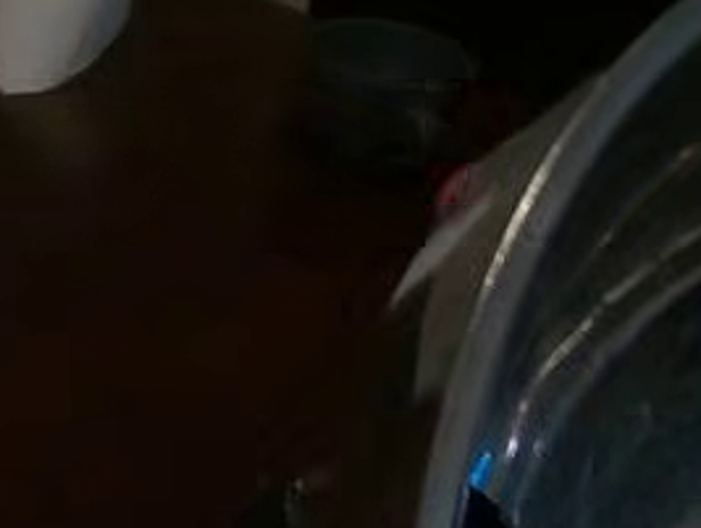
(1) Checking: how far is the spot at (497, 332) from my camera right now? Measure in cm.
Solution: Around 7.6 centimeters.
(2) Checking: how far is the spot at (450, 466) from my camera right now? Measure in cm.
Solution: Around 7.5 centimeters.
(3) Checking: how far is the spot at (410, 497) from my camera right now? Measure in cm.
Solution: Around 7.5 centimeters.
